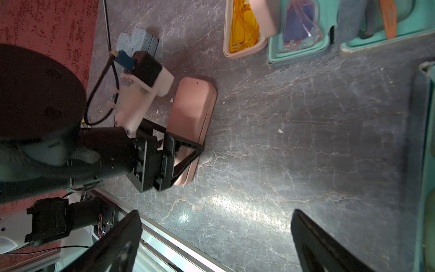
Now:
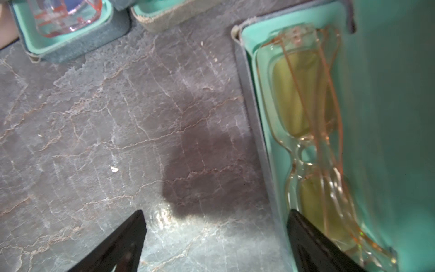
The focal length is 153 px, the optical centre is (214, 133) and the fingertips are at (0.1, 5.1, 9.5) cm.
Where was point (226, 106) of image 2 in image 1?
[387, 116]
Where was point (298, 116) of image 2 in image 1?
out of view
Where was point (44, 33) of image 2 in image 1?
[280, 51]
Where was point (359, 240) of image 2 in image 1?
out of view
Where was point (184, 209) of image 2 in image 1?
[318, 173]
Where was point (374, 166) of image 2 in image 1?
out of view
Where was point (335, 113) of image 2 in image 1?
out of view
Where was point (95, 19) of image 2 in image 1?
[310, 46]
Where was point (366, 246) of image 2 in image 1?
out of view
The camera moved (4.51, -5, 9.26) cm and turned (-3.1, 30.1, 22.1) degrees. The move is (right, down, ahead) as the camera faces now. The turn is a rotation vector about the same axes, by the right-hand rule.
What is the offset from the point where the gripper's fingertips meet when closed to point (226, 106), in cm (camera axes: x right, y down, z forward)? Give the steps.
Match in image 1: (387, 116)
Lens distortion: small
Without the rotation = (387, 116) rotated by (3.1, -30.1, -22.1) degrees = (254, 81)
Disparity in x = 254 - 226 = 28 px
Pixels from centre = 254 - 214 = 40 px
Depth = (focal length * move right - pixels from centre * move ahead) / disparity = (153 * 4.51 - 40 * 9.26) / 28 = (690.03 - 370.4) / 28 = 319.63 / 28 = 11.4 cm
Right of the camera = (x - centre x) * depth / focal length = (226 - 214) * 11.4 / 153 = 0.9 cm
Down from the camera = (y - centre y) * depth / focal length = (106 - 133) * 11.4 / 153 = -2.0 cm
Offset = (right, down, depth) - fingertips = (0.9, -2.0, 11.4) - (0.1, 5.1, 9.5) = (0.8, -7.1, 1.9) cm
If I closed now, would that point be between the fingertips? no
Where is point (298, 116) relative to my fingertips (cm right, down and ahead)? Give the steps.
Match in image 1: out of view, so can't triangulate
Depth ≈ 10.0 cm
Right of the camera = (x - centre x) * depth / focal length = (298 - 214) * 10.0 / 153 = 5.5 cm
Down from the camera = (y - centre y) * depth / focal length = (116 - 133) * 10.0 / 153 = -1.1 cm
Offset = (right, down, depth) - fingertips = (5.5, -1.1, 10.0) - (0.1, 5.1, 9.5) = (5.4, -6.2, 0.5) cm
If I closed now, would that point be between the fingertips? no
